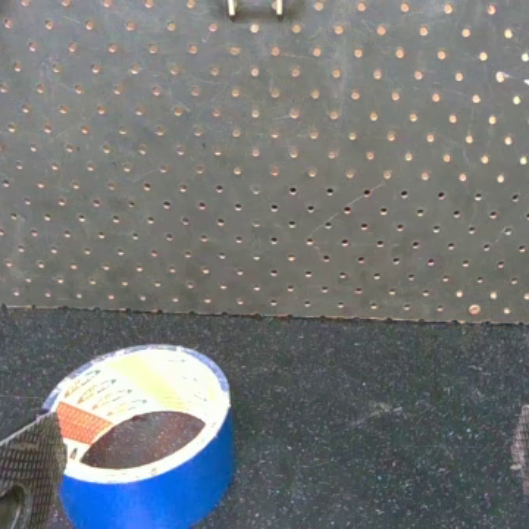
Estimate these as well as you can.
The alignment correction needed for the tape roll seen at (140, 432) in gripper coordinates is 0.091 m left and 0.147 m down.
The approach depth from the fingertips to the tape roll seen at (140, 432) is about 0.130 m.
